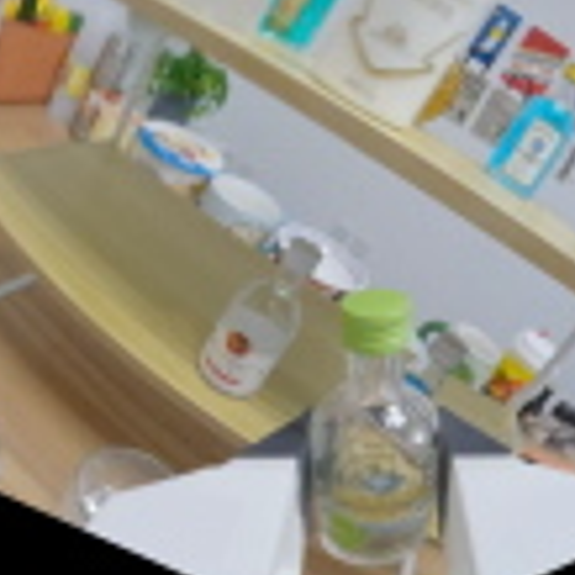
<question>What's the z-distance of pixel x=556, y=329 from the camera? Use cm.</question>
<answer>192.7</answer>
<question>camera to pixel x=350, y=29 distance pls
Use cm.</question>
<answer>16.8</answer>
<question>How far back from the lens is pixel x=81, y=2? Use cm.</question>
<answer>106.5</answer>
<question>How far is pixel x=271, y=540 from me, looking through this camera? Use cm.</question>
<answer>7.5</answer>
